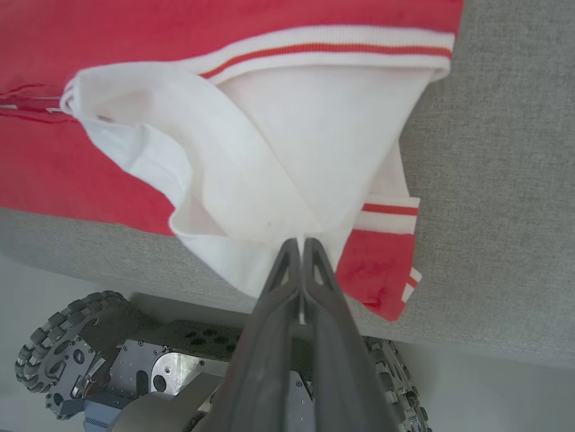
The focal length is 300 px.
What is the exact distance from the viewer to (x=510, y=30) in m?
0.116

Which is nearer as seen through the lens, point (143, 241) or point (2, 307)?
point (143, 241)

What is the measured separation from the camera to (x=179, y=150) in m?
0.134

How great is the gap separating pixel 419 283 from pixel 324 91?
105mm

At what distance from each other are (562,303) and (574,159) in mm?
68

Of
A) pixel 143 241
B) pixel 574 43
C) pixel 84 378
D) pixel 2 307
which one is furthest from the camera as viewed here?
pixel 2 307

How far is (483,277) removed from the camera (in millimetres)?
136

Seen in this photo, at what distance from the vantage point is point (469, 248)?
13.6 cm

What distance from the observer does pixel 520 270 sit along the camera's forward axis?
0.426 ft

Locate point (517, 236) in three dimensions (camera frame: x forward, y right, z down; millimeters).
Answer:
(128, 107, 10)

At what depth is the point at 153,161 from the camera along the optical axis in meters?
0.136

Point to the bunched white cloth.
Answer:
(265, 156)

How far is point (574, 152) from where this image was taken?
0.116 meters

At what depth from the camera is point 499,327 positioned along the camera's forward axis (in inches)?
5.45

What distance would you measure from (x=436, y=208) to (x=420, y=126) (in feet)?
0.131

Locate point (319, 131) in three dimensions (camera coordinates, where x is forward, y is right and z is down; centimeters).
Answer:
(12.4, 1.4, -3.6)

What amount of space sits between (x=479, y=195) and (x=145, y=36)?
0.176 metres

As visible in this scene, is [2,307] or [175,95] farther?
[2,307]
